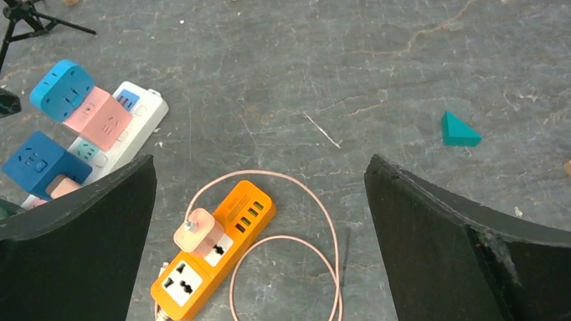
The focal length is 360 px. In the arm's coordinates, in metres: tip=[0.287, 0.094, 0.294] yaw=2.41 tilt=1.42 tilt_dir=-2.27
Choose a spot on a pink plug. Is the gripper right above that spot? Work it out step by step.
Pink plug: pixel (198, 235)
Spot straight below the gripper: (308, 266)
Error right in the image ≈ -0.102 m
Error up in the image ≈ 0.021 m
Image right, in the arm's axes = (cos(yaw), sin(yaw)) = (cos(2.41), sin(2.41)) = (-0.744, 0.668)
Image up, in the arm's axes = (-sin(yaw), cos(yaw)) = (-0.668, -0.744)
Move = error right × image right + error up × image up = -0.102 × (-0.744, 0.668) + 0.021 × (-0.668, -0.744) = (0.062, -0.084) m
Target = tip + move = (0.287, 0.094) + (0.062, -0.084) = (0.349, 0.010) m
Length of the move = √(0.062² + (-0.084)²) = 0.104 m
Lined up (within 0.02 m)? 0.104 ≥ 0.02, so no
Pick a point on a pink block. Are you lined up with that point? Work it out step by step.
Pink block: pixel (100, 120)
Spot straight below the gripper: (308, 266)
Error right in the image ≈ -0.241 m
Error up in the image ≈ 0.162 m
Image right, in the arm's axes = (cos(yaw), sin(yaw)) = (cos(2.41), sin(2.41)) = (-0.744, 0.668)
Image up, in the arm's axes = (-sin(yaw), cos(yaw)) = (-0.668, -0.744)
Move = error right × image right + error up × image up = -0.241 × (-0.744, 0.668) + 0.162 × (-0.668, -0.744) = (0.071, -0.282) m
Target = tip + move = (0.287, 0.094) + (0.071, -0.282) = (0.358, -0.188) m
Length of the move = √(0.071² + (-0.282)²) = 0.291 m
Lined up (within 0.02 m)? 0.291 ≥ 0.02, so no
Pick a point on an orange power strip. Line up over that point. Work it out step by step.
Orange power strip: pixel (183, 287)
Spot straight below the gripper: (308, 266)
Error right in the image ≈ -0.130 m
Error up in the image ≈ -0.023 m
Image right, in the arm's axes = (cos(yaw), sin(yaw)) = (cos(2.41), sin(2.41)) = (-0.744, 0.668)
Image up, in the arm's axes = (-sin(yaw), cos(yaw)) = (-0.668, -0.744)
Move = error right × image right + error up × image up = -0.130 × (-0.744, 0.668) + (-0.023) × (-0.668, -0.744) = (0.112, -0.070) m
Target = tip + move = (0.287, 0.094) + (0.112, -0.070) = (0.399, 0.024) m
Length of the move = √(0.112² + (-0.070)²) = 0.132 m
Lined up before the move (within 0.02 m)? 0.132 ≥ 0.02, so no
